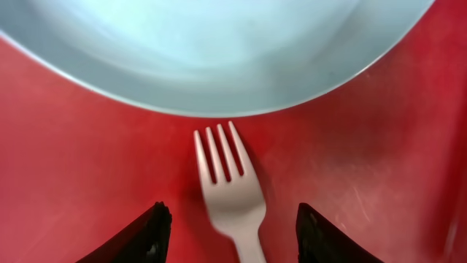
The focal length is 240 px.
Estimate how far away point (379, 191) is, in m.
0.135
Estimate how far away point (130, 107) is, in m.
0.101
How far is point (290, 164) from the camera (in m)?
0.120
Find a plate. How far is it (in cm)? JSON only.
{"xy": [179, 58], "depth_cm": 9.7}
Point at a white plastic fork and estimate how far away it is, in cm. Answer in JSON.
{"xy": [234, 199], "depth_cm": 11.0}
